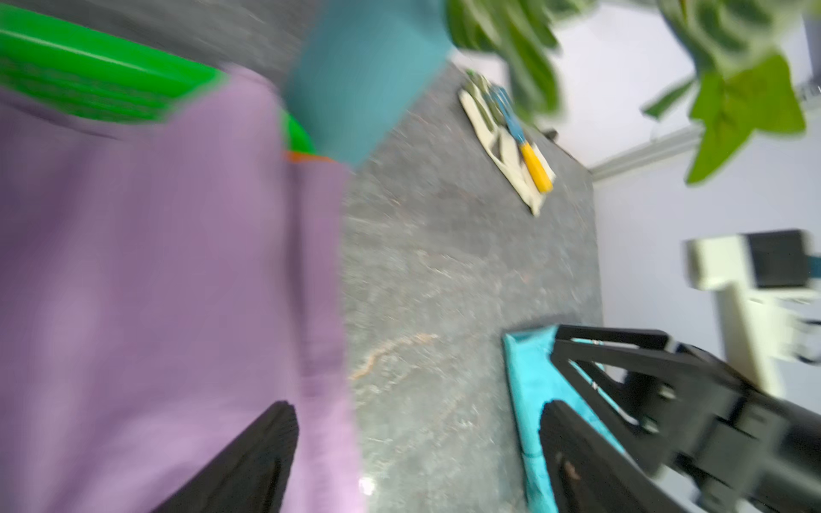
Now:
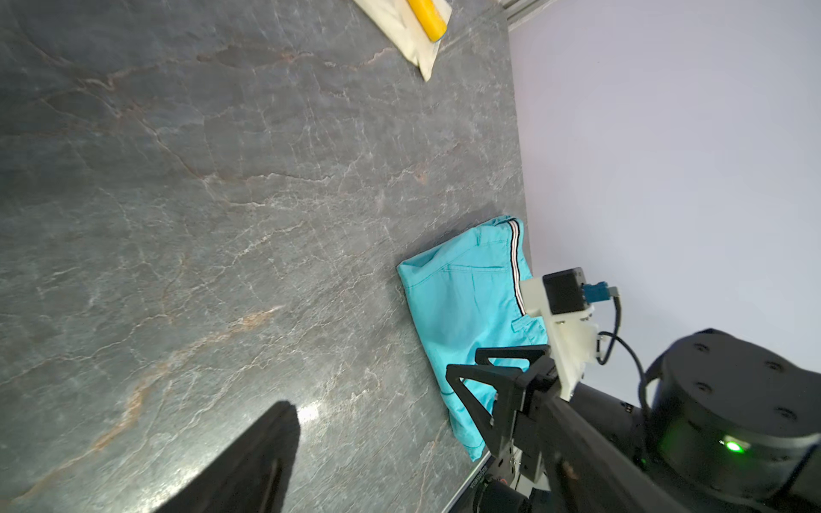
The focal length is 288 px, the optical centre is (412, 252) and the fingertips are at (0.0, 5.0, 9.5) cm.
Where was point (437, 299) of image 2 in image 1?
[531, 368]
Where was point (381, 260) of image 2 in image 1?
[493, 328]
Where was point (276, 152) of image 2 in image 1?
[451, 244]
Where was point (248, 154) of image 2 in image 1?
[439, 243]
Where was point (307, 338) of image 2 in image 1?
[446, 363]
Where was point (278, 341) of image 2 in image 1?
[432, 358]
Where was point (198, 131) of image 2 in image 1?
[423, 228]
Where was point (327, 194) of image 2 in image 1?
[470, 274]
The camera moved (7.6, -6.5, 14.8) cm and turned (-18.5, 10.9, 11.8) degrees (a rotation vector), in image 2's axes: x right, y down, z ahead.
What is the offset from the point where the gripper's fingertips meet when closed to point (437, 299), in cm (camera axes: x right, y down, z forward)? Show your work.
Same point in image 1: (531, 368)
Lens distortion: small, but non-square pixels can throw off triangulation
Estimated depth ≈ 33.8 cm
Right of the camera ≈ 2.9 cm
Down from the camera ≈ 5.1 cm
From the fingertips = (right, down, depth) - fingertips = (2.9, 5.1, 33.8) - (0.0, 5.0, 9.5) = (2.9, 0.1, 24.3) cm
Between the fingers? no
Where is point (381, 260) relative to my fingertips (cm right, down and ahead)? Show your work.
Same point in image 1: (493, 328)
Lens distortion: small
Corrected for the turn = (493, 328) rotated by (18.5, -10.9, -11.8) degrees = (439, 221)
Disparity in x = 439 - 381 = 58 px
Pixels from centre = 439 - 412 = 27 px
Depth = (focal length * move right - pixels from centre * move ahead) / disparity = (288 * 7.6 - 27 * 14.8) / 58 = (2188.8 - 399.6) / 58 = 1789.2 / 58 = 30.8 cm
Right of the camera = (x - centre x) * depth / focal length = (381 - 412) * 30.8 / 288 = -3.3 cm
Down from the camera = (y - centre y) * depth / focal length = (260 - 252) * 30.8 / 288 = 0.9 cm
From the fingertips = (right, down, depth) - fingertips = (-3.3, 0.9, 30.8) - (0.0, 5.0, 9.5) = (-3.3, -4.1, 21.3) cm
Between the fingers? no
